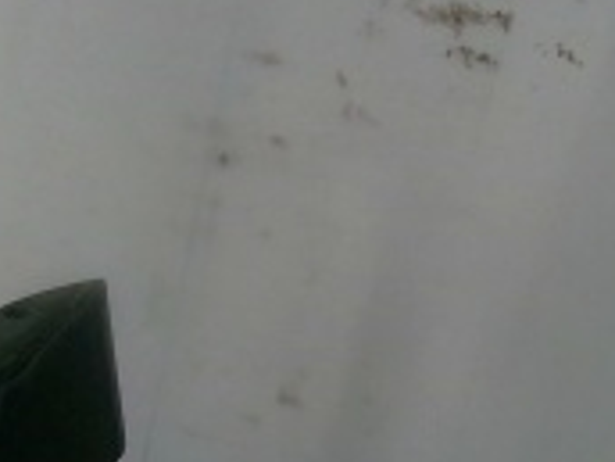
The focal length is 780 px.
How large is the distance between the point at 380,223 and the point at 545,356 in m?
0.064

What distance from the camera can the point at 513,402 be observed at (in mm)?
233

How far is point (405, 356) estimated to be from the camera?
236 millimetres

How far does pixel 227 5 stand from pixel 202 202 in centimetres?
5.8

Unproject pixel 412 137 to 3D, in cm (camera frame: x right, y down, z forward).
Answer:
(3.1, -2.7, 22.7)

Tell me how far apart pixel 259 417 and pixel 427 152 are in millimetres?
98

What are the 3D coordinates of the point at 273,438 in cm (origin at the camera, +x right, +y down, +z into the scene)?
(-1.0, 6.6, 24.7)

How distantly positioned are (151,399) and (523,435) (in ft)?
0.387

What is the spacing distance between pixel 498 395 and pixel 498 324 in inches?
0.90

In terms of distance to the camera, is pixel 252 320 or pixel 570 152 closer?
pixel 570 152

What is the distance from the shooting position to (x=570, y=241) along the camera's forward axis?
0.224 m

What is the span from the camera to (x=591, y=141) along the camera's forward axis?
0.719 ft

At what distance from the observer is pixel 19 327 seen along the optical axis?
0.082 m

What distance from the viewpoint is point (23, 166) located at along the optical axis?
246mm

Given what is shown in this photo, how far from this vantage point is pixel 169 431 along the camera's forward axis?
25.1cm

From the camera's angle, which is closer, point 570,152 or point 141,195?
point 570,152

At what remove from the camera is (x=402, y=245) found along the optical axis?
0.232 meters

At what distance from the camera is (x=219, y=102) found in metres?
0.234

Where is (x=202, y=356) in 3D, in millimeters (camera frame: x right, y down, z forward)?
(-33, 39, 246)

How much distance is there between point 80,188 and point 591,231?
0.154 m
